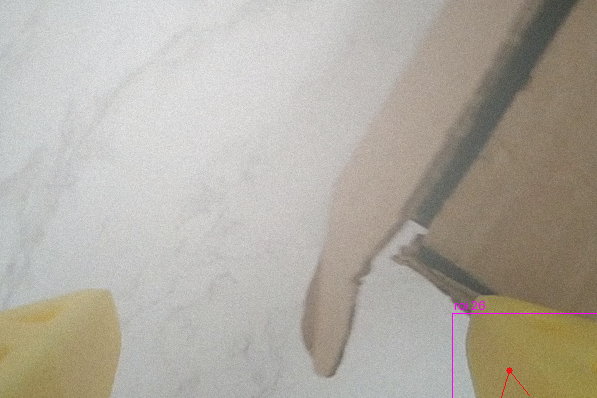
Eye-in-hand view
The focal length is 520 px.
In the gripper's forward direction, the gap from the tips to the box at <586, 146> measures 2.6 cm.
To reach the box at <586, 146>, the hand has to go right.
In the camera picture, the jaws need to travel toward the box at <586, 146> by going up.
